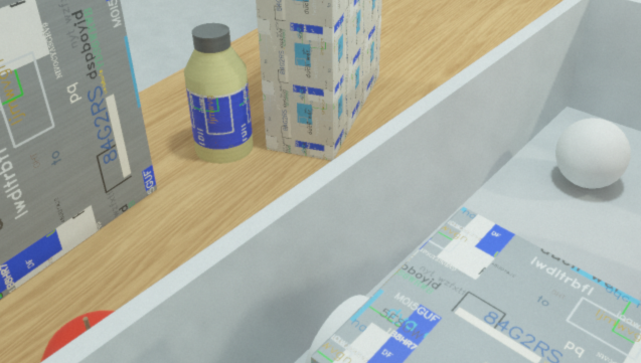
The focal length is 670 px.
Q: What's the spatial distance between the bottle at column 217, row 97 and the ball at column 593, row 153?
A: 29.8 cm.
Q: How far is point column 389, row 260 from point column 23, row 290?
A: 25.1 cm.
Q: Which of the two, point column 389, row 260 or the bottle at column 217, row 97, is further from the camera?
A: The bottle at column 217, row 97.
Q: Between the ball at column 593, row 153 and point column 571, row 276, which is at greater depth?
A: The ball at column 593, row 153.
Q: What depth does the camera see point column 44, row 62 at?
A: 42.5 cm.
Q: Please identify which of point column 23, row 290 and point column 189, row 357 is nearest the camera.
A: Point column 189, row 357.
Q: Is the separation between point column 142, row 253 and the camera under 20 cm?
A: No.
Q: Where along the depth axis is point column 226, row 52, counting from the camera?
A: 54.0 cm.
